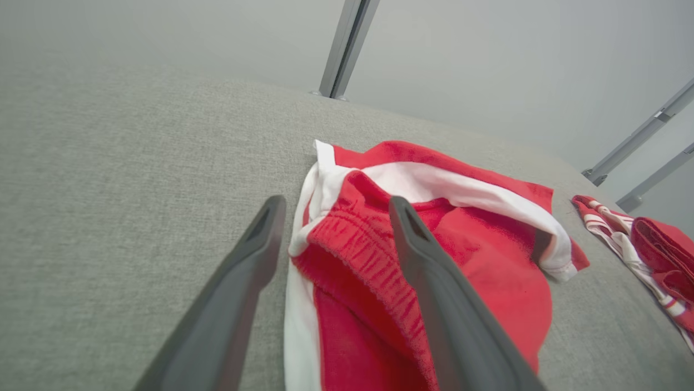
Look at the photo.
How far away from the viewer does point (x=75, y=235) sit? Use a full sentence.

From where the picture was taken, point (x=75, y=235) is about 13 cm away.

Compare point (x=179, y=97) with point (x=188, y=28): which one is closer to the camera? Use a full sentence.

Out of point (x=179, y=97) and point (x=188, y=28), closest to the camera is point (x=179, y=97).

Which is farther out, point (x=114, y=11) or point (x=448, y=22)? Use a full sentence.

When point (x=114, y=11) and point (x=448, y=22) are compared by camera distance, the farther is point (x=448, y=22).

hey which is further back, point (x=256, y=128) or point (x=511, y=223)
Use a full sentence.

Seen from the camera, of point (x=256, y=128) and point (x=511, y=223) the further one is point (x=256, y=128).

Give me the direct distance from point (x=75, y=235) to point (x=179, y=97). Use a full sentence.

The actual distance between point (x=75, y=235) and point (x=179, y=97) is close to 16 cm.

